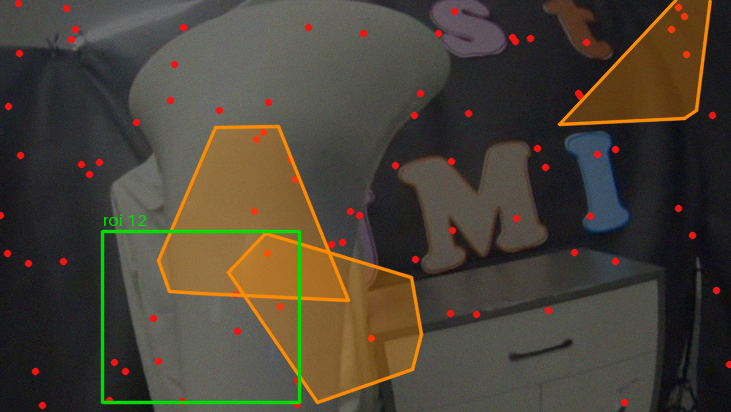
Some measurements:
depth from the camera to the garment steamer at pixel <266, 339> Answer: 7.7cm
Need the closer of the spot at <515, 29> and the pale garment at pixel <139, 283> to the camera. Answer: the pale garment at pixel <139, 283>
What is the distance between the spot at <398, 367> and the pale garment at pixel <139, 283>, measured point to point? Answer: 47.3cm
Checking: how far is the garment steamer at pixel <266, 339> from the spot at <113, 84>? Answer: 124.6cm
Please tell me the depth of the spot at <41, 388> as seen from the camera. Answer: 60.2cm
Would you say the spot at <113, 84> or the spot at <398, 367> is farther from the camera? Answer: the spot at <113, 84>
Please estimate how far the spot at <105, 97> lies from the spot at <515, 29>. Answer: 111.8cm
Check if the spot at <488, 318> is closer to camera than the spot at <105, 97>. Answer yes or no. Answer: yes
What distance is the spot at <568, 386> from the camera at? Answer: 64.1cm
